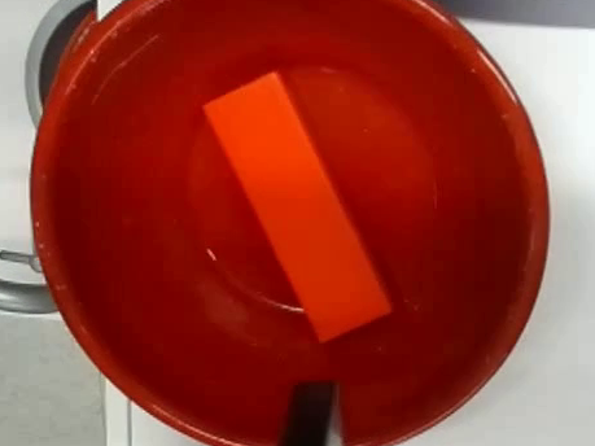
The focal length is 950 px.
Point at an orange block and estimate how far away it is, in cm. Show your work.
Pixel: (268, 148)
Opposite edges: (239, 88), (356, 326)
Size in pixels = sqrt((356 - 239)**2 + (326 - 88)**2) = 265 px
True size ~ 8.9 cm
Distance from the camera = focal length * true size / size in pixels = 950 * 8.9 / 265 = 31.9 cm
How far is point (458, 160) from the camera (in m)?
0.322
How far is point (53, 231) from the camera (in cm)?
29.8
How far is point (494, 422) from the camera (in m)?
0.363
